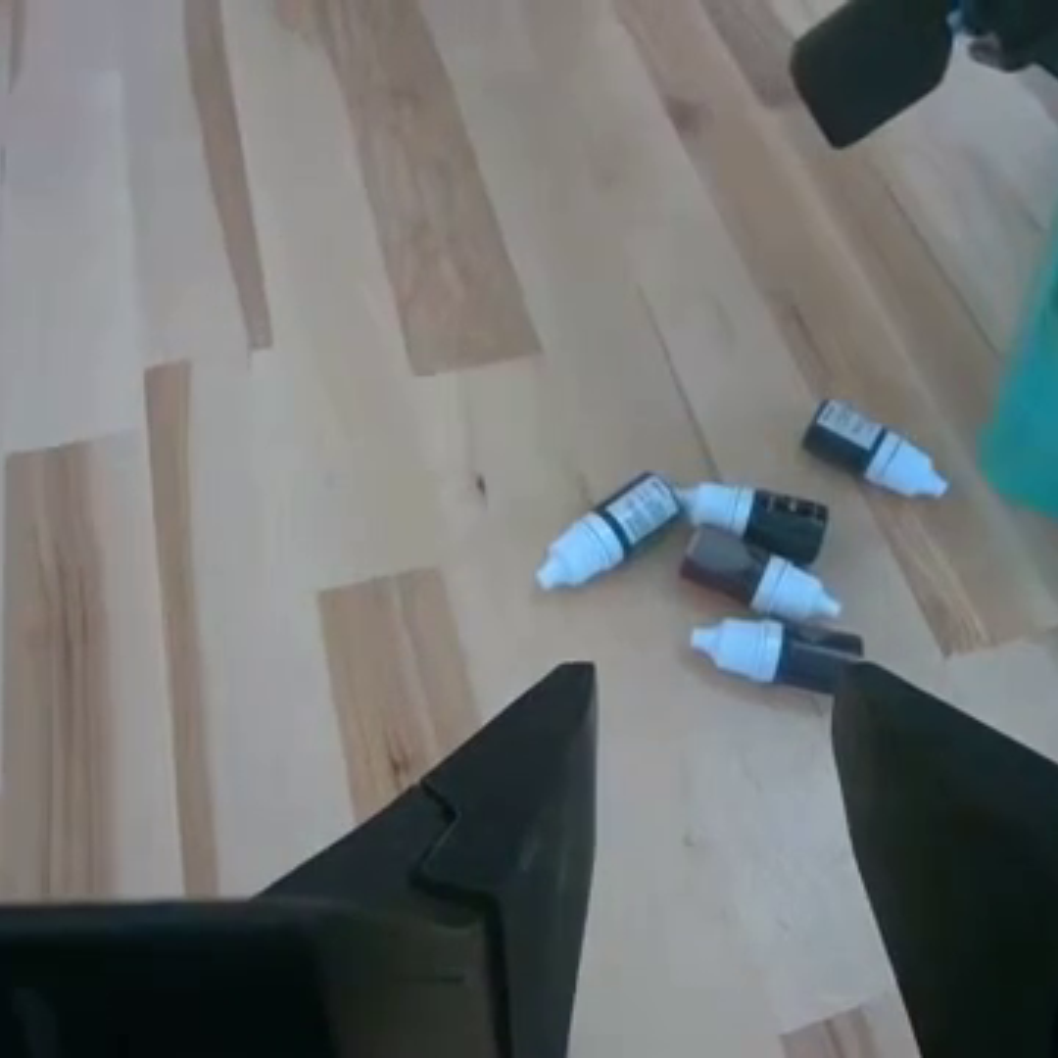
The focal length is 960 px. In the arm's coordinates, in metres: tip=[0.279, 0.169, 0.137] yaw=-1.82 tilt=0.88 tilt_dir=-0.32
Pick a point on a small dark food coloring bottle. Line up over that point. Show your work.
Small dark food coloring bottle: at (783, 524)
Spot straight below the gripper: (615, 906)
Gap right in the picture ≈ 0.049 m
Gap up in the picture ≈ 0.110 m
Picture right, in the arm's axes = (cos(yaw), sin(yaw)) = (cos(-1.82), sin(-1.82)) = (-0.247, -0.969)
Picture up, in the arm's axes = (-sin(yaw), cos(yaw)) = (0.969, -0.247)
Move = gap right × picture right + gap up × picture up = 0.049 × (-0.247, -0.969) + 0.110 × (0.969, -0.247) = (0.094, -0.075) m
Goal = tip + move = (0.279, 0.169) + (0.094, -0.075) = (0.373, 0.094) m
Length of the move = √(0.094² + (-0.075)²) = 0.120 m
Lined up before moving (within 0.02 m)? 0.120 ≥ 0.02, so no
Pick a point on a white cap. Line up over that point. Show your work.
White cap: at (736, 645)
Spot straight below the gripper: (615, 906)
Gap right in the picture ≈ 0.033 m
Gap up in the picture ≈ 0.069 m
Picture right, in the arm's axes = (cos(yaw), sin(yaw)) = (cos(-1.82), sin(-1.82)) = (-0.247, -0.969)
Picture up, in the arm's axes = (-sin(yaw), cos(yaw)) = (0.969, -0.247)
Move = gap right × picture right + gap up × picture up = 0.033 × (-0.247, -0.969) + 0.069 × (0.969, -0.247) = (0.059, -0.049) m
Goal = tip + move = (0.279, 0.169) + (0.059, -0.049) = (0.338, 0.120) m
Length of the move = √(0.059² + (-0.049)²) = 0.077 m
Lined up before moving (within 0.02 m)? 0.077 ≥ 0.02, so no
